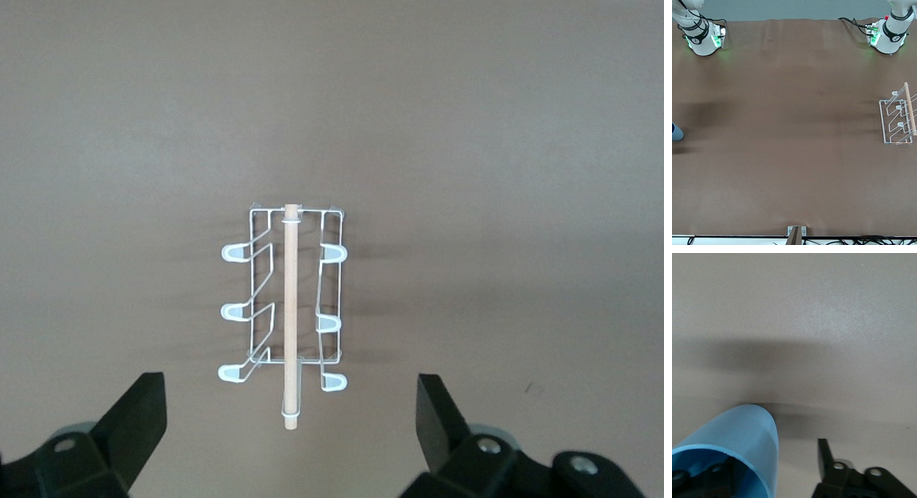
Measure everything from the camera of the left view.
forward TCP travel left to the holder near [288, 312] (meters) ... 0.291
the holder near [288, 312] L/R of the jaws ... left
